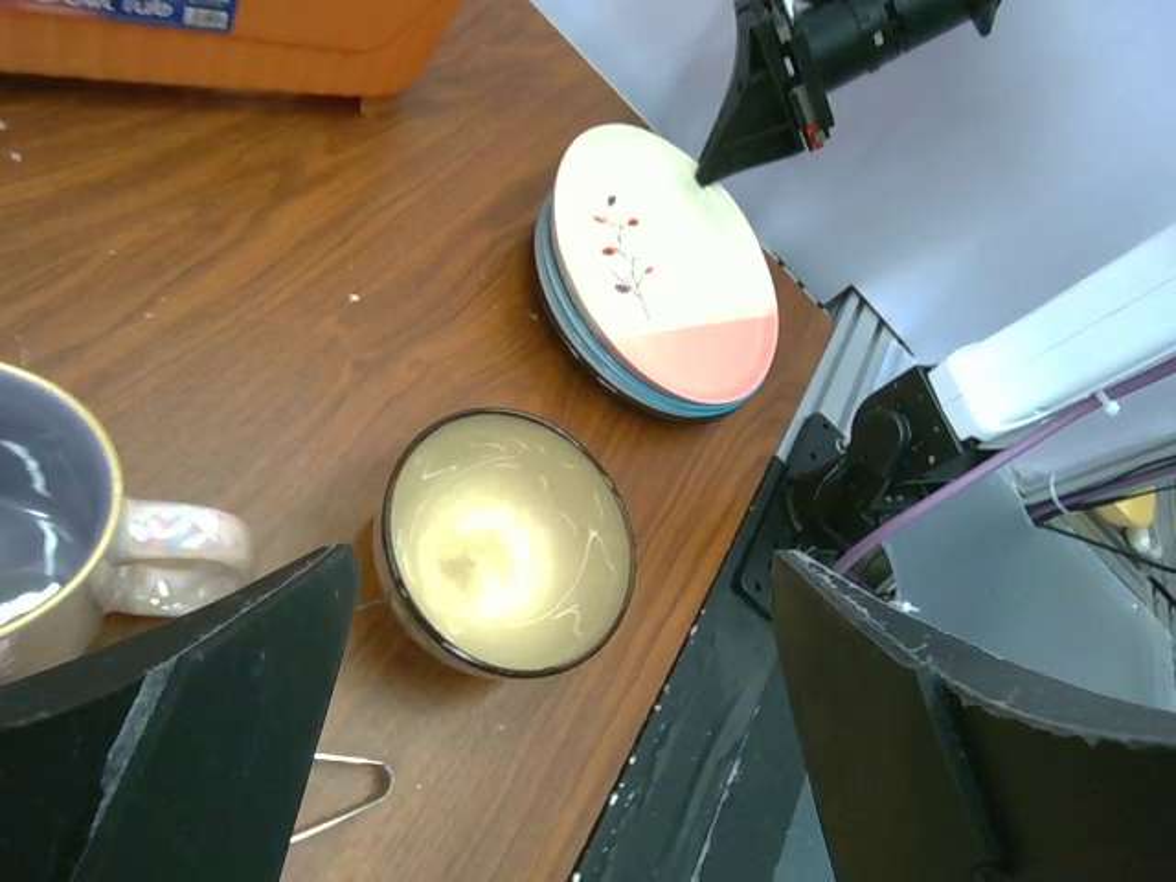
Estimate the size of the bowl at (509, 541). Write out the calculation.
Actual size ≈ 12.9 cm
Edge pixels: (507, 410), (507, 677)
Size in the image = 677 - 410 = 267 px
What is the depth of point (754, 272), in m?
0.550
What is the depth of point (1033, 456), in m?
0.748
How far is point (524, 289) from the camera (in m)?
0.489
